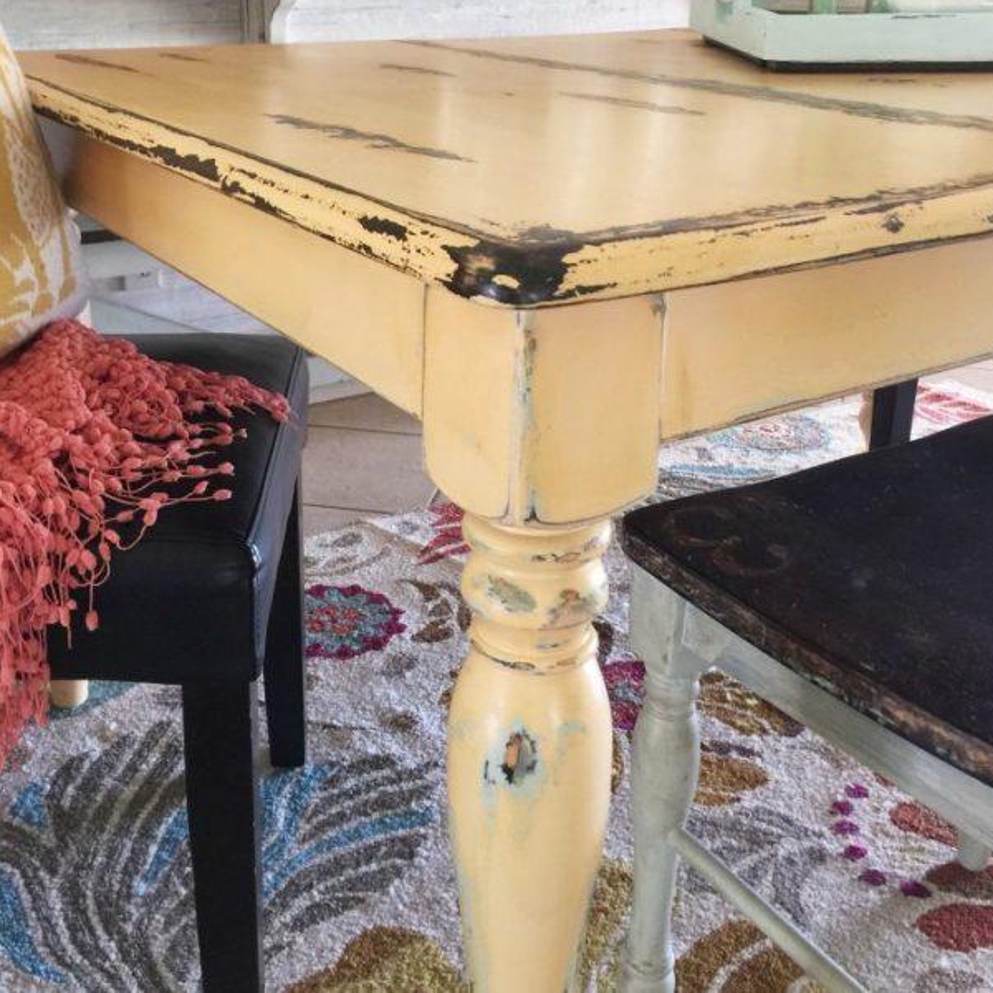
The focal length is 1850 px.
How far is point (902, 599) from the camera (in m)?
1.36
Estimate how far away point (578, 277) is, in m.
1.16
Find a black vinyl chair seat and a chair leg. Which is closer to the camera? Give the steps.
Black vinyl chair seat: pixel (204, 543), depth ≈ 139.2 cm
Chair leg: pixel (285, 651), depth ≈ 173.4 cm
Compare the depths: 139.2 < 173.4
Closer: black vinyl chair seat
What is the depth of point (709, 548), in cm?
140.4
